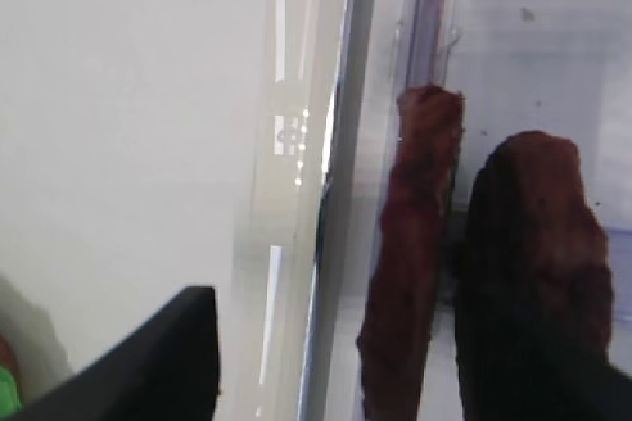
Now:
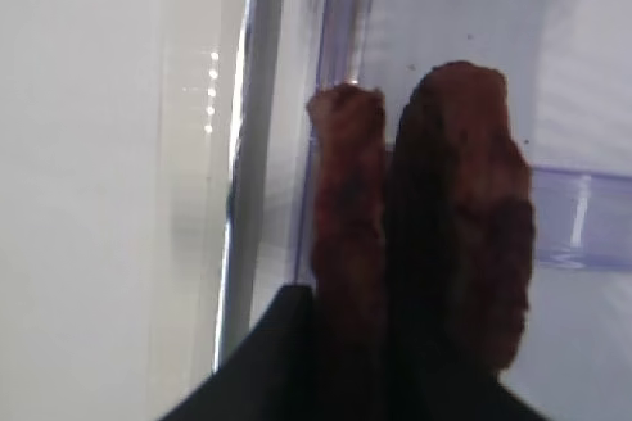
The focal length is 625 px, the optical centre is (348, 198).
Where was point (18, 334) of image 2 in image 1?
hidden
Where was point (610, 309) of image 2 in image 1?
out of view
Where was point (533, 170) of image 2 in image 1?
[607, 234]
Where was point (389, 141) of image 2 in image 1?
[463, 202]
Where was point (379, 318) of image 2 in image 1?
on the gripper
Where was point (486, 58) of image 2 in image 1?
[556, 126]
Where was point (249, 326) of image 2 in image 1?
[324, 376]
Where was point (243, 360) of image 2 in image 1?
on the gripper
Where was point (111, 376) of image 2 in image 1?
hidden
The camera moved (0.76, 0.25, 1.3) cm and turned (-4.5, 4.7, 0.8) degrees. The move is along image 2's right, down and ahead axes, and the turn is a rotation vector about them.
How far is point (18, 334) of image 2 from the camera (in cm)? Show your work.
Same point in image 1: hidden, so can't triangulate
Estimated depth ≈ 20.7 cm
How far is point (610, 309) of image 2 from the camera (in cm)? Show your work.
Same point in image 1: out of view, so can't triangulate
Estimated depth ≈ 22.6 cm
